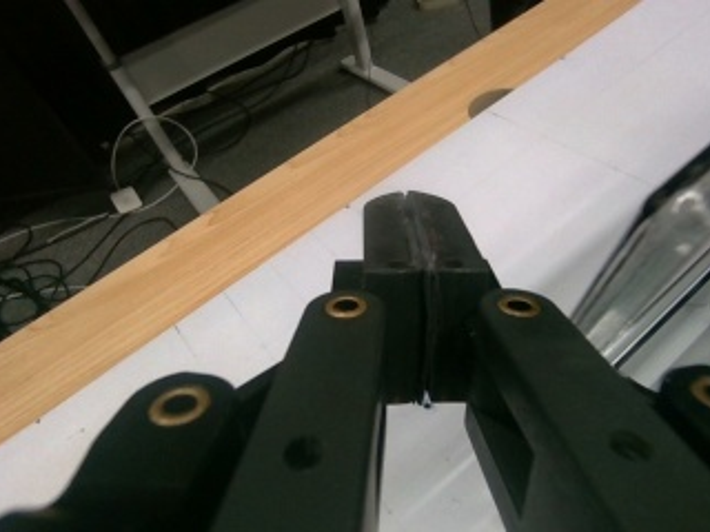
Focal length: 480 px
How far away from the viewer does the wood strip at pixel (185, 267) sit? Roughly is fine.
around 33 cm
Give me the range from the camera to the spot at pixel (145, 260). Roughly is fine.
around 34 cm
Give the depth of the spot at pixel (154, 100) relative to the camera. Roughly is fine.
around 144 cm
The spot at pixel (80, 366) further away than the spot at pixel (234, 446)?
yes
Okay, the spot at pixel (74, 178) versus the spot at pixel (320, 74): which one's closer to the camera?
the spot at pixel (74, 178)
